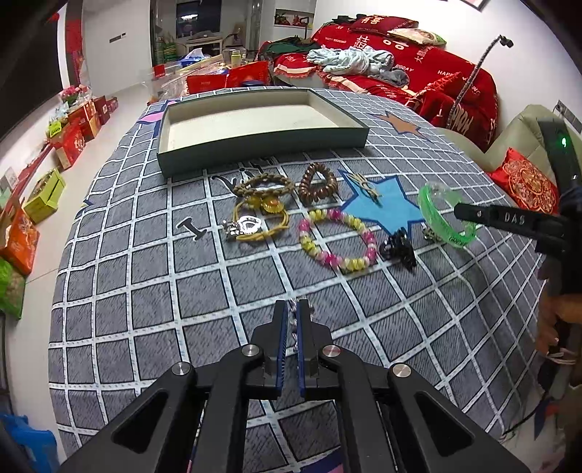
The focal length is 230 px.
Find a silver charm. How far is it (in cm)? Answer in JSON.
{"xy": [247, 225], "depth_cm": 19.4}
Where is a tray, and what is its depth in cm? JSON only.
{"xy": [204, 132], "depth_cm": 29.9}
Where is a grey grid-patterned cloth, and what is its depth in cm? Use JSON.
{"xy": [144, 298], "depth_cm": 14.6}
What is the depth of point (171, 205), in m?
0.205
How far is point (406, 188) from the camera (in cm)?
26.5
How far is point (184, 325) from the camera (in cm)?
14.0
